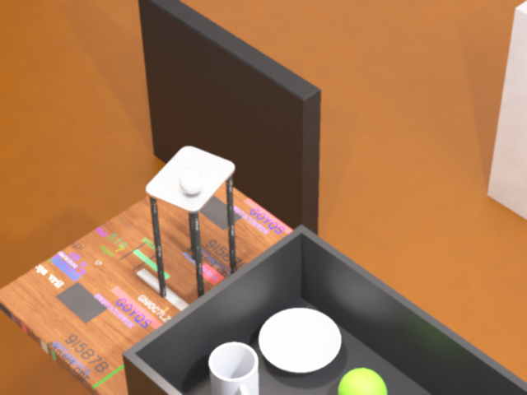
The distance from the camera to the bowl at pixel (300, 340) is 7.2 feet.
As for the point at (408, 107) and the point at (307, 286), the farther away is the point at (408, 107).
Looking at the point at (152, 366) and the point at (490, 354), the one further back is the point at (490, 354).
